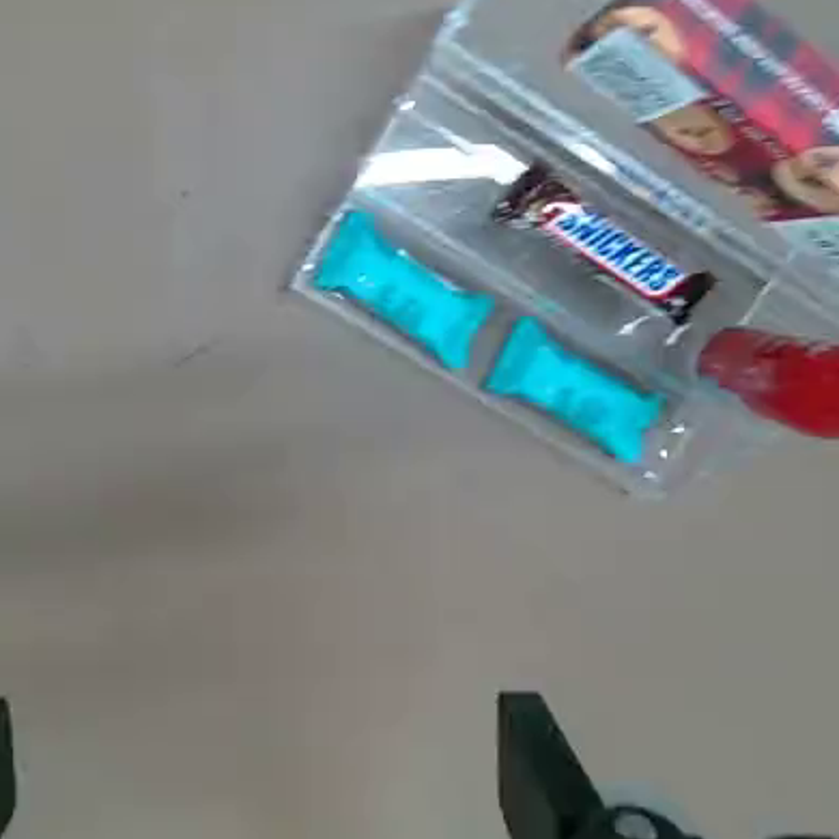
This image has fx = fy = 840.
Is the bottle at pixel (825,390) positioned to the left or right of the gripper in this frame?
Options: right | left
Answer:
right
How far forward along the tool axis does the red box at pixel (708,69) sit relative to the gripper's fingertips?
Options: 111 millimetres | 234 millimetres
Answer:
234 millimetres
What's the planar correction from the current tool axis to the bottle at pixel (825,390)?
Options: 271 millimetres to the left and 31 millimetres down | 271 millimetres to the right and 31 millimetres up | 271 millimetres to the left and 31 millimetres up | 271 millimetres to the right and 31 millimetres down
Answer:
271 millimetres to the right and 31 millimetres up
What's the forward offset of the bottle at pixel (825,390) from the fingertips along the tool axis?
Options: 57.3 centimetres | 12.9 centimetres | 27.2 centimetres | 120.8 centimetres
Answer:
27.2 centimetres
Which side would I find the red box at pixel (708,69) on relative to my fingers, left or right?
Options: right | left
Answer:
right
